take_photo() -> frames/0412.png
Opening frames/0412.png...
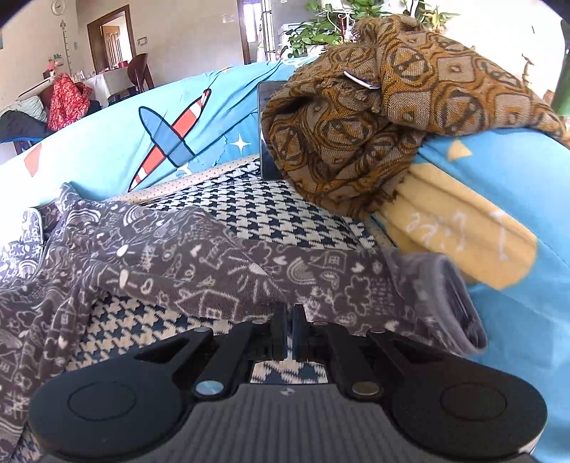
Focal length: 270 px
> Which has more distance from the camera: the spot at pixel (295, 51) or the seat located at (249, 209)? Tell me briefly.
The spot at pixel (295, 51) lies farther out.
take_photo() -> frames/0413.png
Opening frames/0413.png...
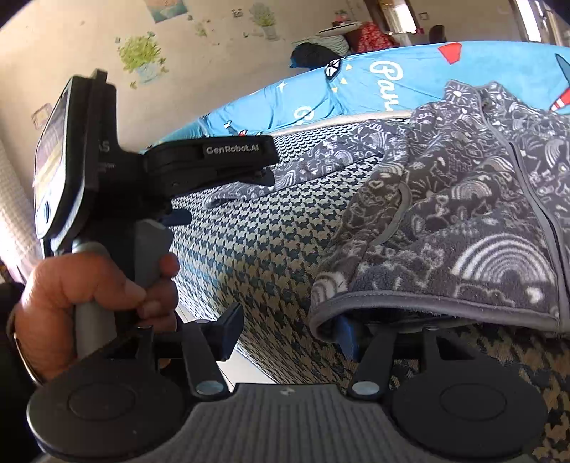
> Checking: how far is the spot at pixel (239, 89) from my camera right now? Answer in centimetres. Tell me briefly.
Depth: 190.7 cm.
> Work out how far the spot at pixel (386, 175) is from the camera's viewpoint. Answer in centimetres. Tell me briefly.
It's about 25.5 cm away.
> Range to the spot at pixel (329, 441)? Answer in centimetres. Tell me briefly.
Somewhere near 4.0 cm.
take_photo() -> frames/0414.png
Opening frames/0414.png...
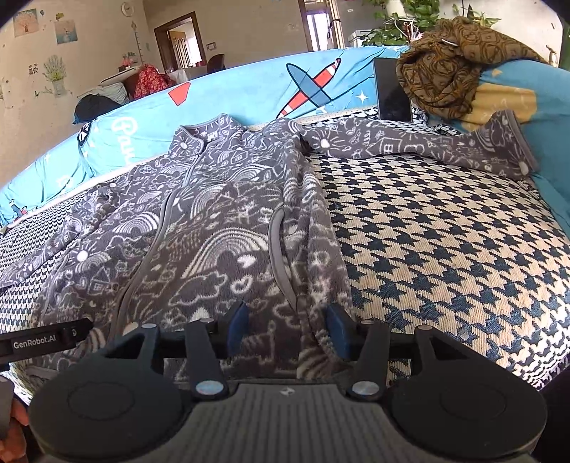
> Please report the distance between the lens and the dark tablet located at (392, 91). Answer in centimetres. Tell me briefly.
Its depth is about 47.8 cm.
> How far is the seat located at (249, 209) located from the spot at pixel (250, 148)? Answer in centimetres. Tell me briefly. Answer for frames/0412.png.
About 14.1 cm.
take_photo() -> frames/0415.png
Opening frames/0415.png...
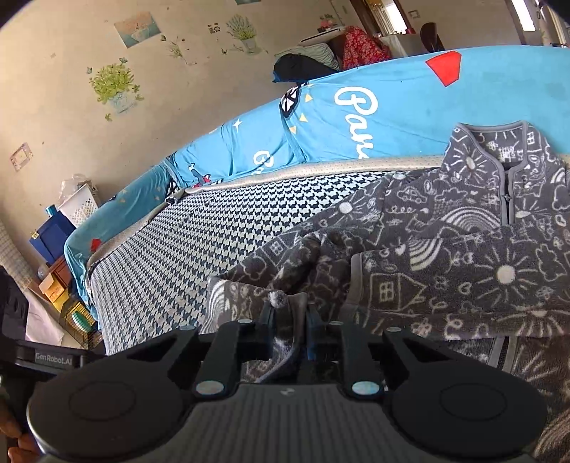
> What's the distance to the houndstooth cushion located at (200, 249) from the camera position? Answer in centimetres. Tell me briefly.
It's about 49.5 cm away.
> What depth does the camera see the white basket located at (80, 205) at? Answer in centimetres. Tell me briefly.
About 109.2 cm.
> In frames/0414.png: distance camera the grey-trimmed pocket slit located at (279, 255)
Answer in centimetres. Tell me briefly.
Around 18.9 cm.
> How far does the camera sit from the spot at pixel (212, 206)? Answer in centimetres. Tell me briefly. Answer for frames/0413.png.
I'd estimate 47.9 cm.
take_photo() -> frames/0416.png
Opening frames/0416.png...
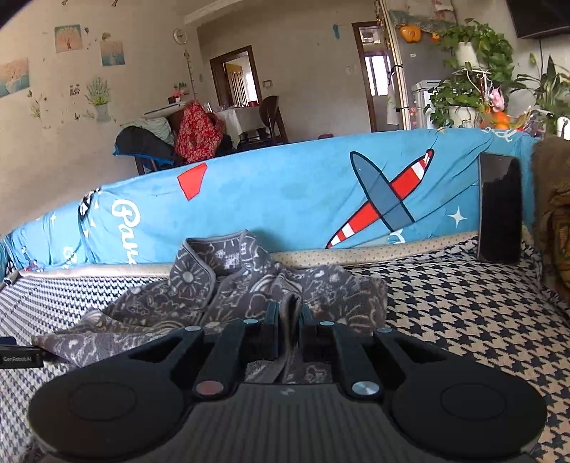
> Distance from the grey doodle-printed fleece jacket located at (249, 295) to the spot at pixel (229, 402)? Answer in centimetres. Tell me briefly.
Roughly 26.5 cm.
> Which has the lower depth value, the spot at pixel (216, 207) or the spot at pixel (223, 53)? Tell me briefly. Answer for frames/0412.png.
Pretty sure it's the spot at pixel (216, 207).
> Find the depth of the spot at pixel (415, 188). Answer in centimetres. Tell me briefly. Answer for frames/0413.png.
Approximately 21.7 cm.
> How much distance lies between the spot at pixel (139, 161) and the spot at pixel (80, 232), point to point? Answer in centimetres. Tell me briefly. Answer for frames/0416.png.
About 184.6 cm, straight-line.
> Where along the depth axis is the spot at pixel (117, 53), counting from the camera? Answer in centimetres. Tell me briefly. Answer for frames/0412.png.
Roughly 278.9 cm from the viewpoint.
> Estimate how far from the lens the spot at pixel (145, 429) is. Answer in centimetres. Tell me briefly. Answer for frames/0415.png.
3.8 cm from the camera.
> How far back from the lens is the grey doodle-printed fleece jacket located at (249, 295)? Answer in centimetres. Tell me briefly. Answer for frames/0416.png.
Looks like 31.3 cm.
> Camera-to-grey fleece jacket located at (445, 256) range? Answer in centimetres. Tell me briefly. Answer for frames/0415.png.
About 19.5 cm from the camera.
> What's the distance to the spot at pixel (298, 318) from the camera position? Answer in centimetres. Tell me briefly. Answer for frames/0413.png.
Depth: 22.3 cm.
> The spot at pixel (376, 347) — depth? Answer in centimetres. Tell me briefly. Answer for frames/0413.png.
The spot at pixel (376, 347) sits about 7.5 cm away.
